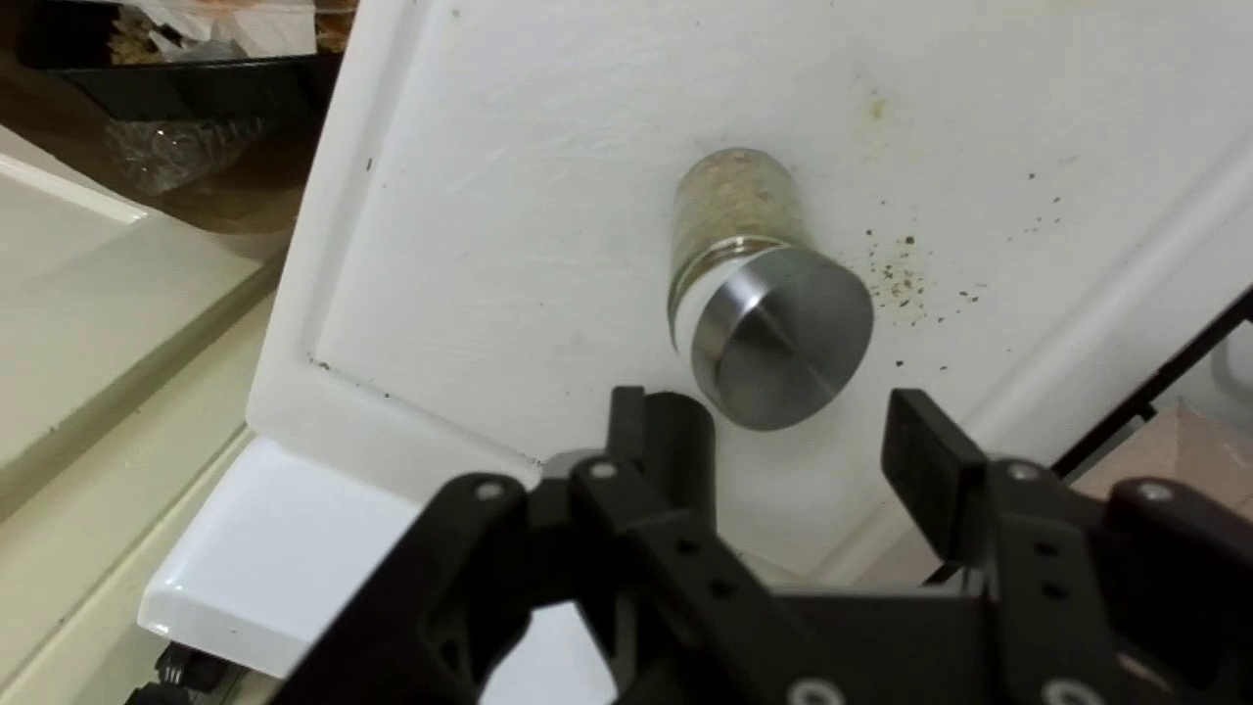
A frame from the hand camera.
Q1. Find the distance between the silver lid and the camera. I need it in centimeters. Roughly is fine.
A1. 16

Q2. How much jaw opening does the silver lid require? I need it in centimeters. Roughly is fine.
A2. 4

